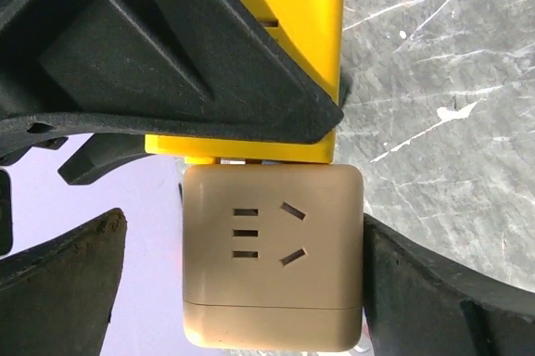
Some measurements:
fingertips—the tan socket distance (metres)? Round it.
Answer: Approximately 0.03 metres
